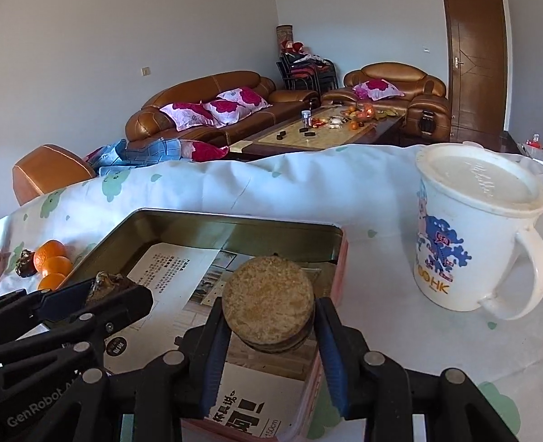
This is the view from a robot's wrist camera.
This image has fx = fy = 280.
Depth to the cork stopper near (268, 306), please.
9.7 cm
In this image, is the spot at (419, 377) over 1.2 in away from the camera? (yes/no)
yes
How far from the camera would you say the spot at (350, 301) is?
19.2 cm
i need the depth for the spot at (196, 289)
21.8 cm
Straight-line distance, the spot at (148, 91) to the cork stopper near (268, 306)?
301.0 cm
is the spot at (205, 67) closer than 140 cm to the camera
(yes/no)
no
